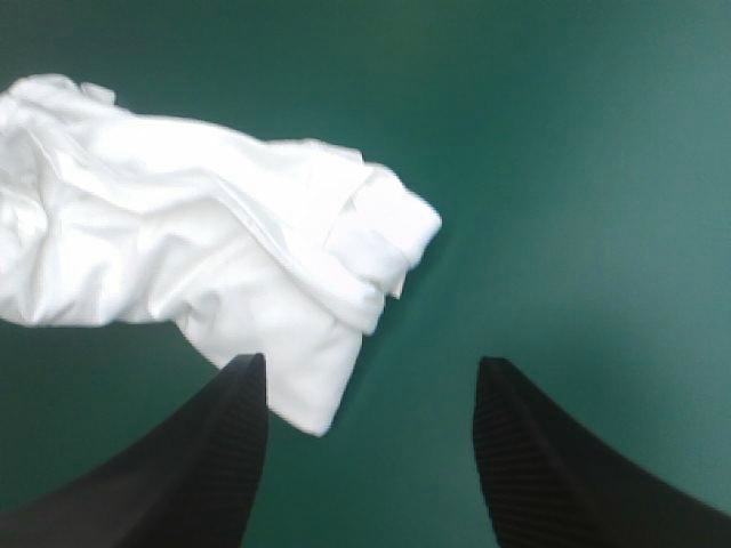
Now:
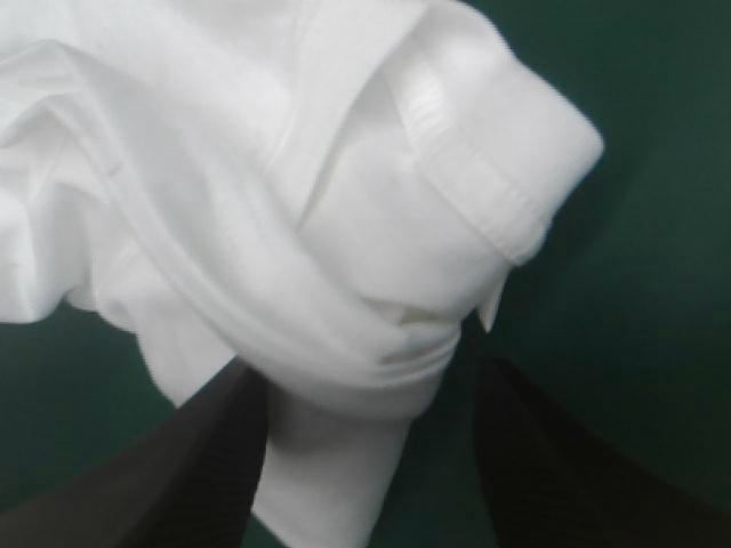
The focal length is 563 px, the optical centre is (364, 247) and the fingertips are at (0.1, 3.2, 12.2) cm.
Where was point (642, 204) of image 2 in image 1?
[455, 246]
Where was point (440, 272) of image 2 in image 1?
[384, 266]
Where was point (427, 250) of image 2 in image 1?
[379, 257]
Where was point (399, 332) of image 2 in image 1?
[370, 288]
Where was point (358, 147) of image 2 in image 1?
[341, 221]
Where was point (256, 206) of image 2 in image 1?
[303, 239]
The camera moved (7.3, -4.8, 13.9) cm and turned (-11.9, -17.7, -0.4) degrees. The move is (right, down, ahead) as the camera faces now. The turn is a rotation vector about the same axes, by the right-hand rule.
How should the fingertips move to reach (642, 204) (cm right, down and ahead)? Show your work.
In image 1: (455, 246)
Lens distortion: small
With the camera's turn undone = (455, 246) rotated by (11.9, 17.7, 0.4) degrees = (655, 121)
Parallax in y = 121 - 204 = -83 px
Pixels from centre = 121 - 247 = -126 px
Depth = (focal length * move down - pixels from centre * move ahead) / parallax = (563 * (-4.8) - (-126) * 13.9) / (-83) = (-2702.4 - (-1751.4)) / (-83) = -951 / (-83) = 11.5 cm
Right of the camera = (x - centre x) * depth / focal length = (642 - 364) * 11.5 / 563 = 5.7 cm
Down from the camera = (y - centre y) * depth / focal length = (204 - 247) * 11.5 / 563 = -0.9 cm
Offset = (right, down, depth) - fingertips = (5.7, -0.9, 11.5) - (0.1, 3.2, 12.2) = (5.6, -4.1, -0.7) cm
Would closing now pinch that exact spot? no
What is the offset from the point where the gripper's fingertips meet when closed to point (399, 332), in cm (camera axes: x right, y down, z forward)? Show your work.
In image 1: (370, 288)
Lens distortion: small
With the camera's turn undone = (370, 288) rotated by (11.9, 17.7, 0.4) degrees = (552, 169)
Parallax in y = 169 - 332 = -163 px
Pixels from centre = 169 - 247 = -78 px
Depth = (focal length * move down - pixels from centre * move ahead) / parallax = (563 * (-4.8) - (-78) * 13.9) / (-163) = (-2702.4 - (-1084.2)) / (-163) = -1618.2 / (-163) = 9.9 cm
Right of the camera = (x - centre x) * depth / focal length = (399 - 364) * 9.9 / 563 = 0.6 cm
Down from the camera = (y - centre y) * depth / focal length = (332 - 247) * 9.9 / 563 = 1.5 cm
Offset = (right, down, depth) - fingertips = (0.6, 1.5, 9.9) - (0.1, 3.2, 12.2) = (0.5, -1.7, -2.3) cm
Would closing now pinch that exact spot? no
